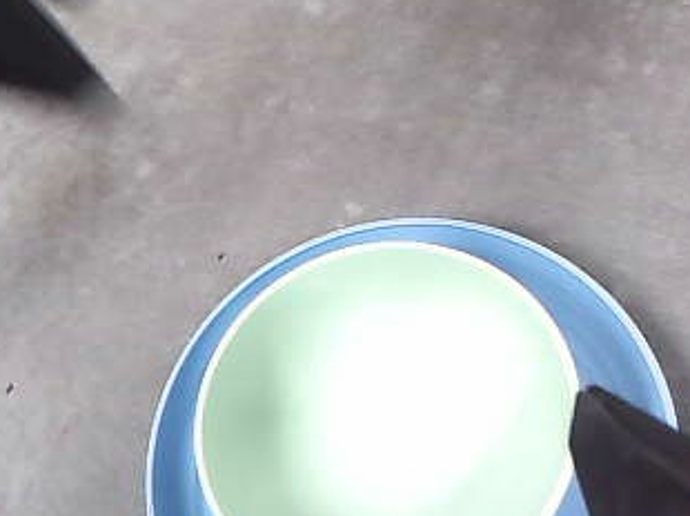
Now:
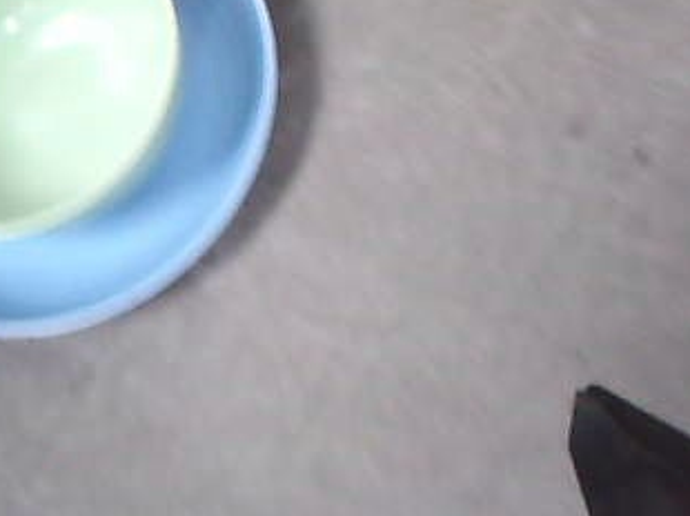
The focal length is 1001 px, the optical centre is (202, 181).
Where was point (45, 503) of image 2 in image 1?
out of view
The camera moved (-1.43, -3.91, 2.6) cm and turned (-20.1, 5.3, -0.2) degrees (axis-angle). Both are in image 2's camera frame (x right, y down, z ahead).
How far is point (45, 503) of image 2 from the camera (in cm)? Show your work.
In image 1: out of view, so can't triangulate
Depth ~ 38.9 cm
